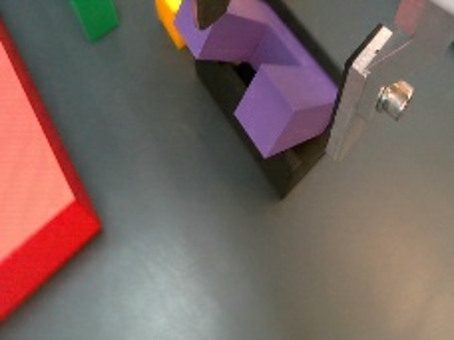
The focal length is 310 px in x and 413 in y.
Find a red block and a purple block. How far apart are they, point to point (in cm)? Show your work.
Red block: pixel (46, 215), depth ≈ 18.3 cm
Purple block: pixel (235, 36), depth ≈ 22.8 cm
Offset in the image plane ≈ 14.2 cm
Depth offset = 22.8 − 18.3 = 4.5 cm
Total distance = √(offset in the image plane² + depth offset²) = √(14.2² + 4.5²) = 14.9 cm
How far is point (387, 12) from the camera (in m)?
0.340
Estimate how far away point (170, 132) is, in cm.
26.9
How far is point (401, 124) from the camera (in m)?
0.289
